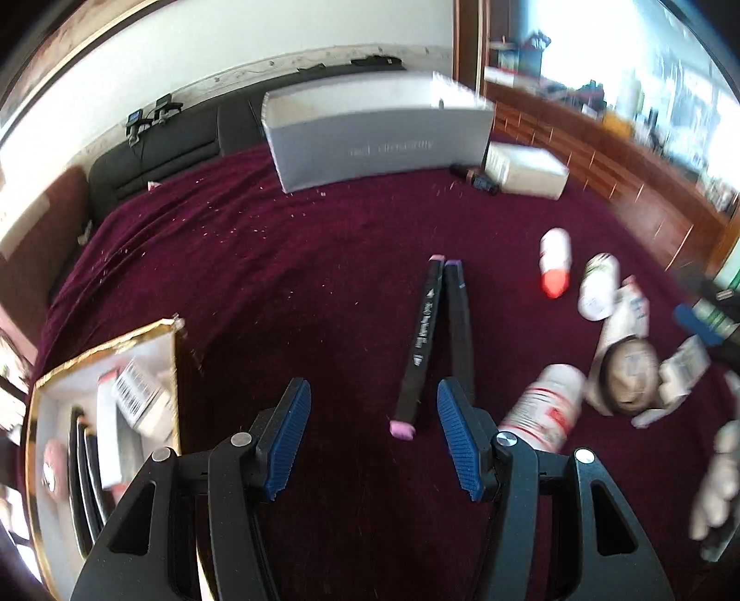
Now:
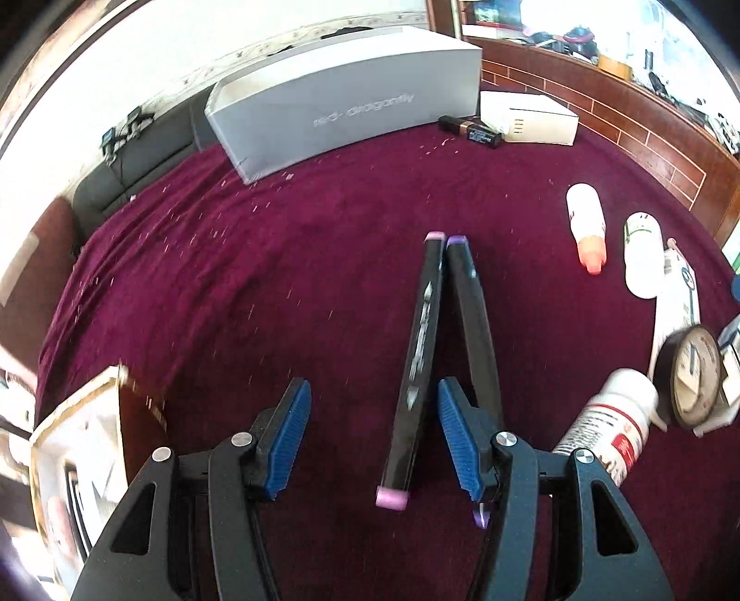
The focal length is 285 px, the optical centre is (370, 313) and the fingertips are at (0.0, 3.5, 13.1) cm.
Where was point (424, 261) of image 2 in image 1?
[427, 276]
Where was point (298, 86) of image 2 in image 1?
[344, 120]
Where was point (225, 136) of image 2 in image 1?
[274, 149]
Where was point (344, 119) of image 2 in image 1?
[375, 154]
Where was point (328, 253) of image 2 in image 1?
[355, 260]
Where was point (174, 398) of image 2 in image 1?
[214, 354]
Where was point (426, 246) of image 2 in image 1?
[429, 265]
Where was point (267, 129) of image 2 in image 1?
[312, 151]
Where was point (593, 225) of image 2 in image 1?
[560, 261]
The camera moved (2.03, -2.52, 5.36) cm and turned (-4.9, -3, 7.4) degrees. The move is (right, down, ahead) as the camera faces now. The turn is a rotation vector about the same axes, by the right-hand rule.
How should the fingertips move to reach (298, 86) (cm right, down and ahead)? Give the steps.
Same point in image 1: (344, 120)
Lens distortion: too large to triangulate
Depth by eye ≈ 18.5 cm
Right of the camera ≈ -6.4 cm
Down from the camera ≈ -20.0 cm
Offset = (right, down, depth) − fingertips = (-6.4, -20.0, 18.5) − (0.0, 3.5, 13.1) = (-6.4, -23.5, 5.4) cm
If I closed now, would that point be between the fingertips? no
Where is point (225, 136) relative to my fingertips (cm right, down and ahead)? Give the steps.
Same point in image 1: (274, 149)
Lens distortion: too large to triangulate
Depth by eye ≈ 20.2 cm
Right of the camera ≈ -13.5 cm
Down from the camera ≈ -16.6 cm
Offset = (right, down, depth) − fingertips = (-13.5, -16.6, 20.2) − (0.0, 3.5, 13.1) = (-13.5, -20.1, 7.1) cm
If I closed now, would that point be between the fingertips? no
